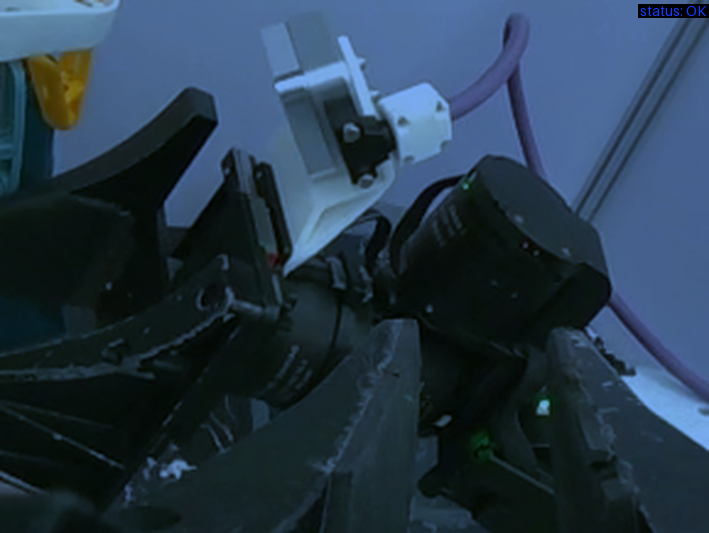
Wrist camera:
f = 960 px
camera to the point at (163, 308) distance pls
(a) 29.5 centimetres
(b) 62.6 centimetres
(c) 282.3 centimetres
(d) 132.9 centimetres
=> a
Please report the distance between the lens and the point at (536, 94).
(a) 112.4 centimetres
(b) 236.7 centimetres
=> a
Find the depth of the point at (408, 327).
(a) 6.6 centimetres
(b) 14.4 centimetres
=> b
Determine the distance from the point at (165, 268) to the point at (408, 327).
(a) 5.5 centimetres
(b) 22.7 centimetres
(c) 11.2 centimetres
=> b
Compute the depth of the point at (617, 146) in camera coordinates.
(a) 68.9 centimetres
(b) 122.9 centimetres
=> b
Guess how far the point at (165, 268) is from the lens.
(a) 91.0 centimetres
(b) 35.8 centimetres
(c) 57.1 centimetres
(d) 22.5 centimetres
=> b
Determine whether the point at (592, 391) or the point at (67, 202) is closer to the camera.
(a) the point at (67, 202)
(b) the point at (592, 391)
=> b
